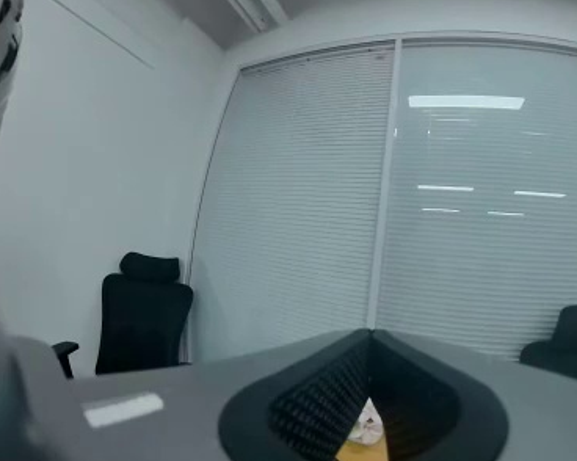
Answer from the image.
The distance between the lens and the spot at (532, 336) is 51.3 centimetres.
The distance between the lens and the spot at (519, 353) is 53.2 centimetres.
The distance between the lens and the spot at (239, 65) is 153.4 centimetres.
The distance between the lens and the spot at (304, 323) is 103.0 centimetres.
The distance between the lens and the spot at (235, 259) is 127.8 centimetres.
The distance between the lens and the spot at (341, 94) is 107.1 centimetres.
